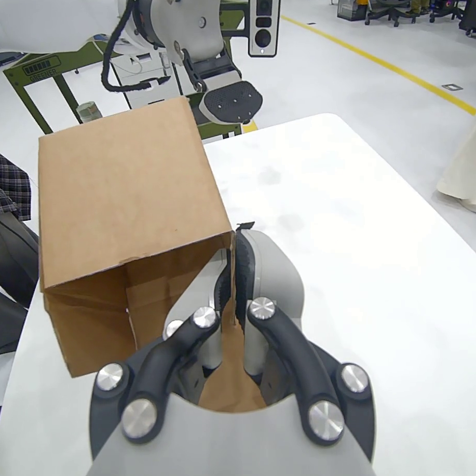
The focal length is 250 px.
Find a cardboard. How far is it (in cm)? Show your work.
Pixel: (133, 215)
Opposite edges: (40, 263), (221, 200)
Size in pixels = √((221 - 40)² + (263 - 200)²) = 192 px
Real size ≈ 8.4 cm
Distance from the camera = focal length × real size / size in pixels = 250 × 8.4 / 192 = 10.9 cm
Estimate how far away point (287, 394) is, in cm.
6.6
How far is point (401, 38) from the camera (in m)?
2.318
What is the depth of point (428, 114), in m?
1.470
